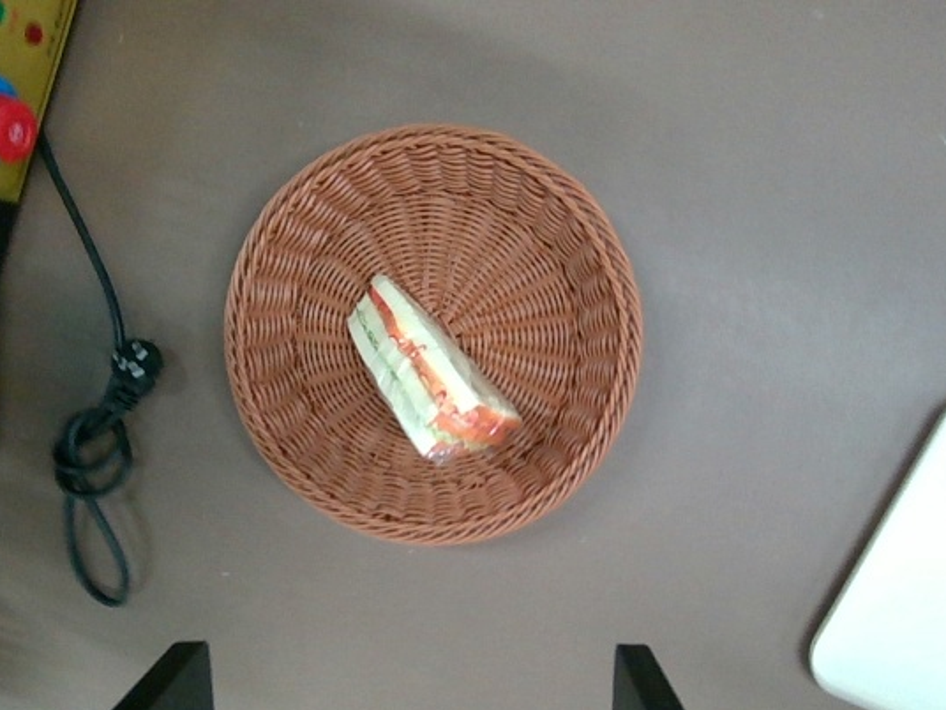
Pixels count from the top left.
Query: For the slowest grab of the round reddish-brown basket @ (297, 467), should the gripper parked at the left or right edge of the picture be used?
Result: right
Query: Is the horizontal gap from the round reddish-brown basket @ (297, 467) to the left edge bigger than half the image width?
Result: no
